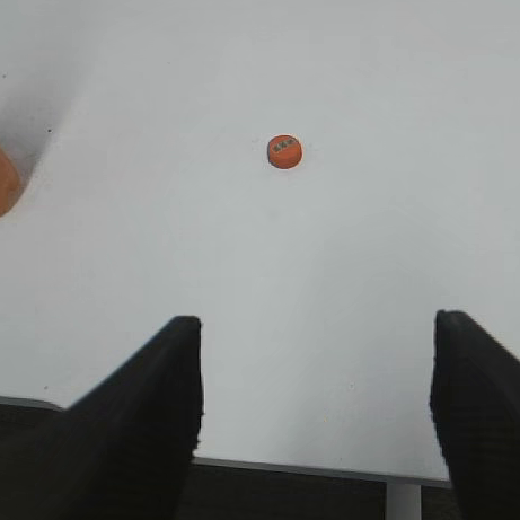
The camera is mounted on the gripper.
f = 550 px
[request] How far does the arm still need to advance before the fingertips are even with the cap at column 284, row 152, in m? Format: JSON
[reply] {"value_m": 0.349}
[request] How far apart sideways are the gripper tips and the cap at column 284, row 152, and in what direction, in m? Format: JSON Use signs: + is right.
[reply] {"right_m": -0.024}
